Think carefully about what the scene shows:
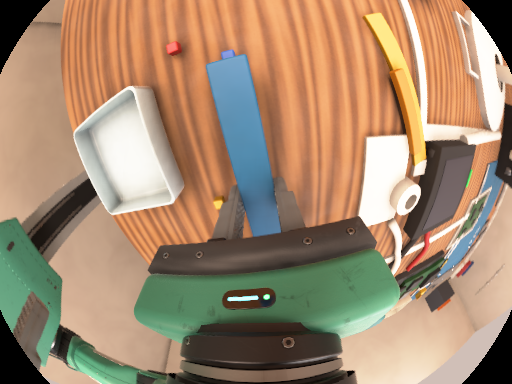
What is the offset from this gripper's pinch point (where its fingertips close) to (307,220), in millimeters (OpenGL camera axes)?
(67, -41, -57)

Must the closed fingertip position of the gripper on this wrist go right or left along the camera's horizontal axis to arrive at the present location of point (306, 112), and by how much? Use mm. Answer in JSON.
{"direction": "right", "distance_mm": 48}

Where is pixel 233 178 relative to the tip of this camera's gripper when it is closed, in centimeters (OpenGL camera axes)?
(-2.8, 1.3, -2.5)

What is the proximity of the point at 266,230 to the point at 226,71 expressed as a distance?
143mm

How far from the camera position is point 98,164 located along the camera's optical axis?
163mm

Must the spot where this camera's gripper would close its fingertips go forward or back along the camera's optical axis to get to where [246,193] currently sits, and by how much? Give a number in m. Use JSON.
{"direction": "back", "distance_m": 0.021}

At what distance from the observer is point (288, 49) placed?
119mm

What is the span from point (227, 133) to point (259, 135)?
0.023m

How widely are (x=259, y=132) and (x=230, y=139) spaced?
2.2 centimetres

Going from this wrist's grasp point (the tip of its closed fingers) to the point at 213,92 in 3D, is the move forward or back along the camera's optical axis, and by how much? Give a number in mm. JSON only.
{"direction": "back", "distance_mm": 63}

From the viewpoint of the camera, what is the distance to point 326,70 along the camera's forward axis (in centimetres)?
12.8

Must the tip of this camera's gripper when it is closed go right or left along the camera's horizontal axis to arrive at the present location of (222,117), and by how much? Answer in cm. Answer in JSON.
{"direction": "left", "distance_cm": 2.7}

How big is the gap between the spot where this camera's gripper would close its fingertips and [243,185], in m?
0.028

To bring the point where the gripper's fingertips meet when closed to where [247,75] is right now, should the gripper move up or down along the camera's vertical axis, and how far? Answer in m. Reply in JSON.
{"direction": "up", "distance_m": 0.077}

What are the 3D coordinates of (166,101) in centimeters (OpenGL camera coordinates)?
(-9.4, 9.5, -14.3)

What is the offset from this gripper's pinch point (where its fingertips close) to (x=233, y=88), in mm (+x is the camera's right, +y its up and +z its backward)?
(-18, 69, 64)

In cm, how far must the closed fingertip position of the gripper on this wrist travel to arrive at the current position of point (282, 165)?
4.1

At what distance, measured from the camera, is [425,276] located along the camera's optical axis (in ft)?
1.077

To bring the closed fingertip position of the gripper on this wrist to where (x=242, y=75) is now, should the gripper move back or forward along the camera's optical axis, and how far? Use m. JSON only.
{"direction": "back", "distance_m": 0.068}

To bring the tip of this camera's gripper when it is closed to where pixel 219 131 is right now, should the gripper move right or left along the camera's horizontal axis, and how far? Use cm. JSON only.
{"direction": "left", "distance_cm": 4.0}
